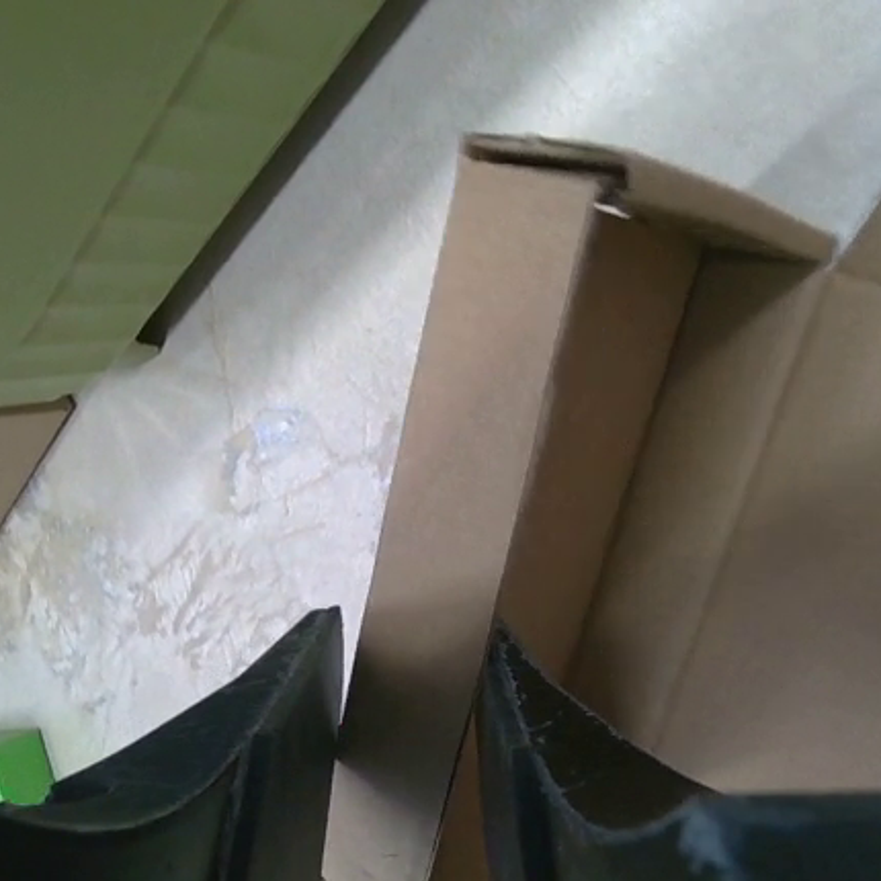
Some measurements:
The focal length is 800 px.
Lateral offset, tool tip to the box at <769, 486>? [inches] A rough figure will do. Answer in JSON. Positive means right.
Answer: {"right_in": 3}
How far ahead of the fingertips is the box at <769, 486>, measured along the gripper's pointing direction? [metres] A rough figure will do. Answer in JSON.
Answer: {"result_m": 0.03}
